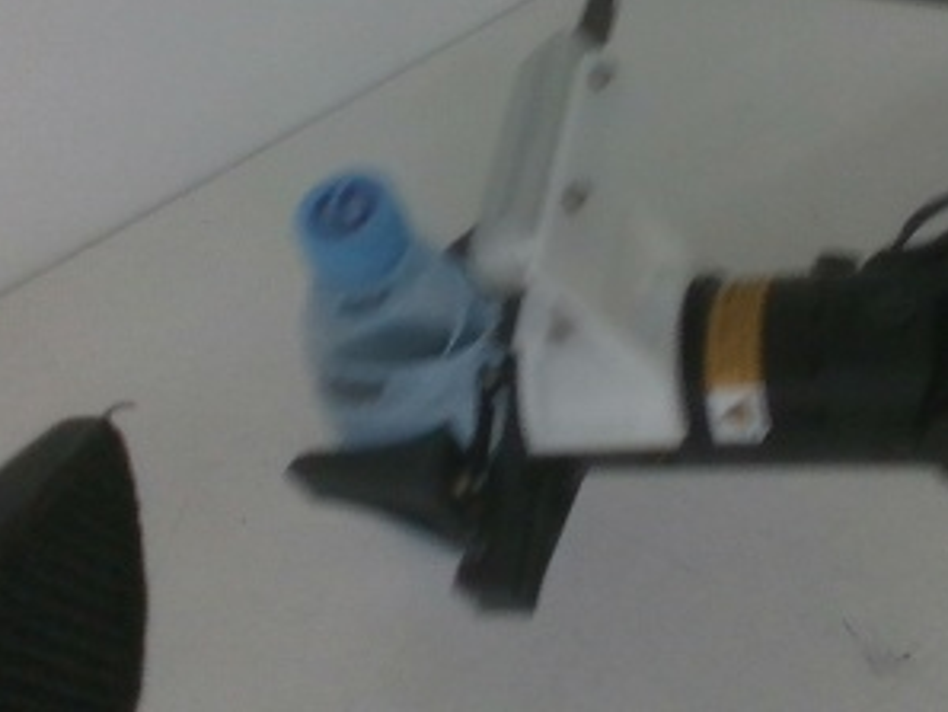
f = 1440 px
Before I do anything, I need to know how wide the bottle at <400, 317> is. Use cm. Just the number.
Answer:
5.8
